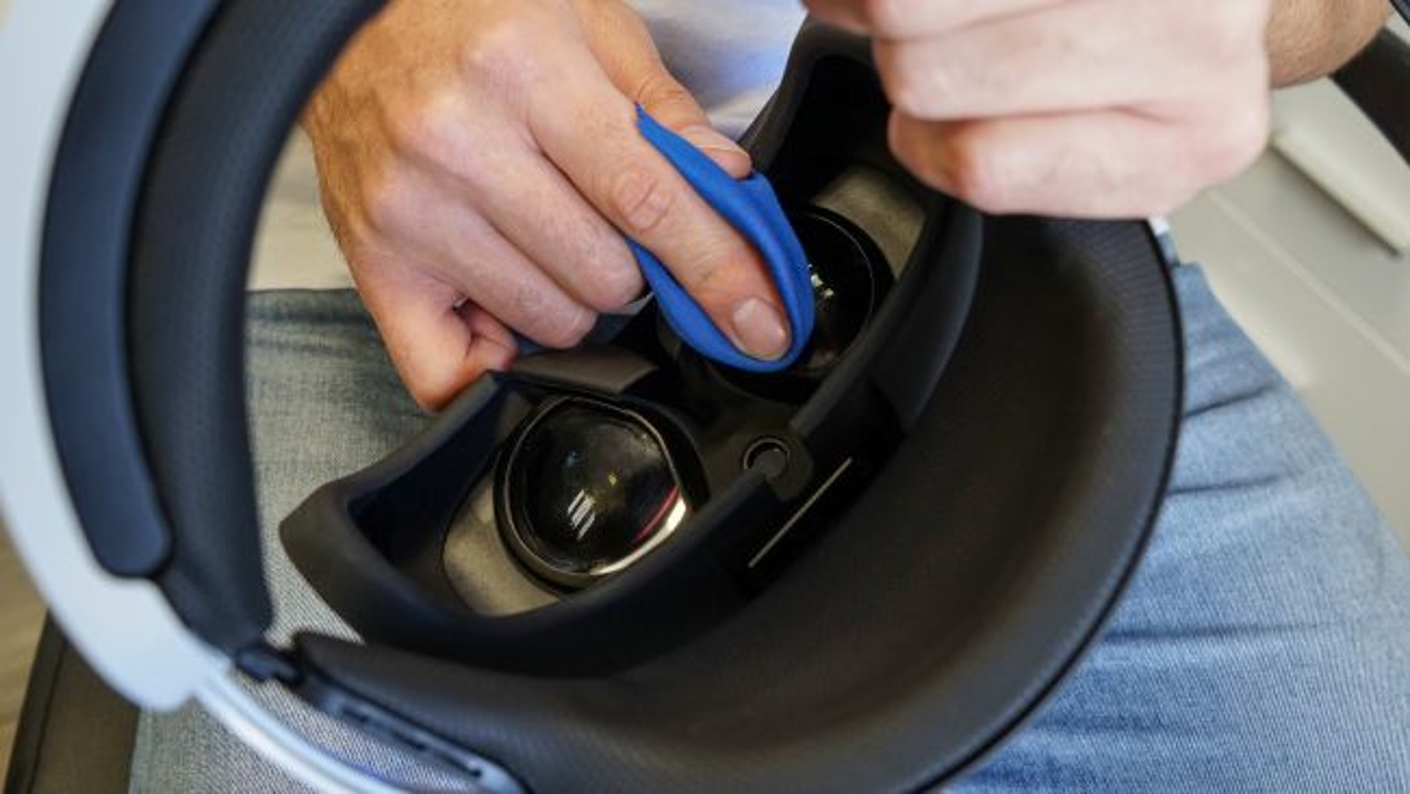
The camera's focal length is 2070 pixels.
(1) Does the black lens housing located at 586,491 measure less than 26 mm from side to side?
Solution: no
